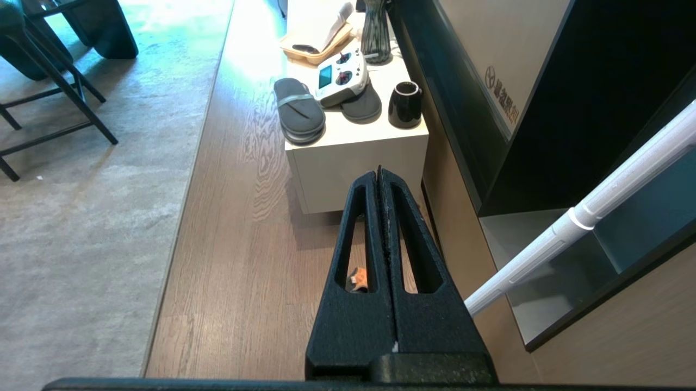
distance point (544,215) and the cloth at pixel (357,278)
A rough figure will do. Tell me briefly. roughly 568 mm
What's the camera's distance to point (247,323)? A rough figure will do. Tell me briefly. The depth is 1033 mm.
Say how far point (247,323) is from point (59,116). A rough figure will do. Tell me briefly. 1514 mm
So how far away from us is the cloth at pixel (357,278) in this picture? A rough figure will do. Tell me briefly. Its depth is about 1097 mm.
